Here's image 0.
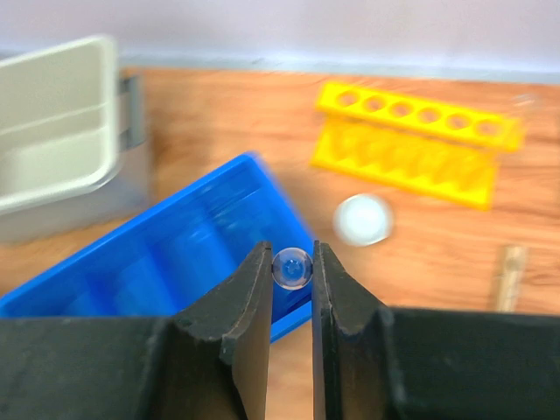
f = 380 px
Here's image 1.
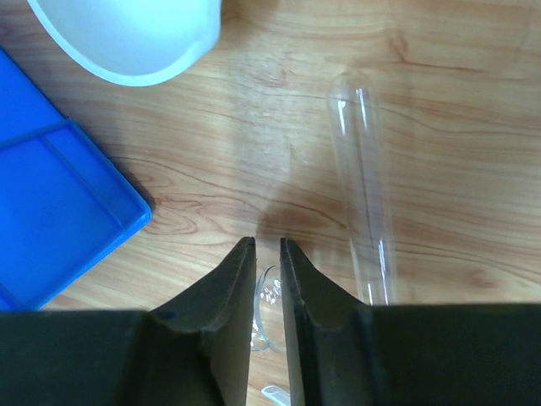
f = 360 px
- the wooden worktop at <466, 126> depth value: 10.2 cm.
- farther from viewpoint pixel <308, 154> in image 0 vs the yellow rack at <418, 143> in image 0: Pixel <308, 154> in image 0.
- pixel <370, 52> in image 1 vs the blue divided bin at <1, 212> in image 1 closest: Pixel <370, 52> in image 1.
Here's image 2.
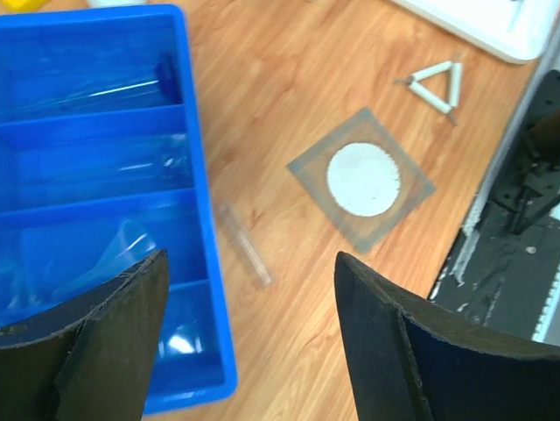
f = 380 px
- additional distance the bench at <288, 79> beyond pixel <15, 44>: 10.6 cm.
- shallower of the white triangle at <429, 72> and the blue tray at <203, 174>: The blue tray.
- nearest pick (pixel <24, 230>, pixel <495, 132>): Pixel <24, 230>.
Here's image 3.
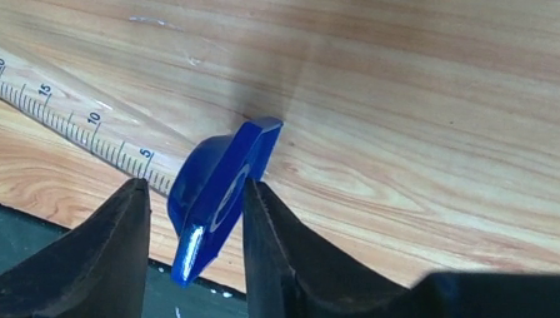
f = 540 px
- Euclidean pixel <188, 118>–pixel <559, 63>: 10.8 cm.
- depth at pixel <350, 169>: 17.5 cm.
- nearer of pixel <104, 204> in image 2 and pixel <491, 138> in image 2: Pixel <104, 204> in image 2.
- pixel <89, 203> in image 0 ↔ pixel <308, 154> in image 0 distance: 28.8 cm.
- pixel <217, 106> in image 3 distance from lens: 17.6 cm.
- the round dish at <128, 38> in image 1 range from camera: 10.9 cm.
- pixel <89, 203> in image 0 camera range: 45.4 cm.
